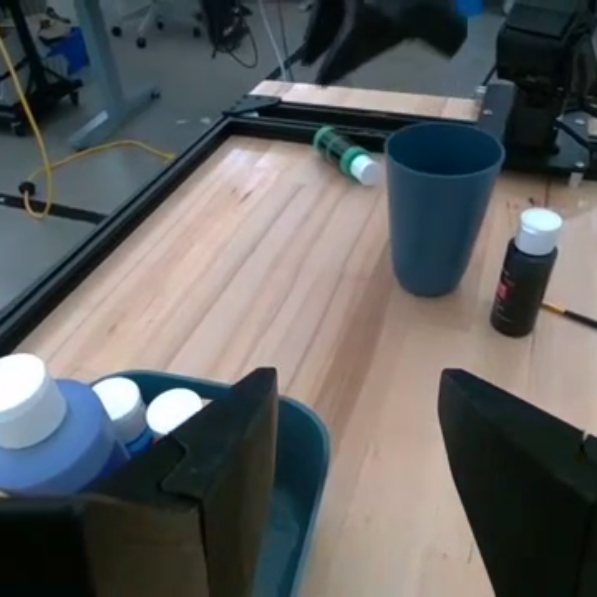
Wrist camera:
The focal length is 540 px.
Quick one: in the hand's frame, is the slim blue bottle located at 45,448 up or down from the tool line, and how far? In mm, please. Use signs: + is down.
60

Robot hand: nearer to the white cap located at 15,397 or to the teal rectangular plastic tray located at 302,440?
white cap

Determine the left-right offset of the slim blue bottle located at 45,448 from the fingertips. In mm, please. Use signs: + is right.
-107

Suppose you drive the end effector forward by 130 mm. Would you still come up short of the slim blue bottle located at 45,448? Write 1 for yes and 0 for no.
0

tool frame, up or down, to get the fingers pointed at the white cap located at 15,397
down

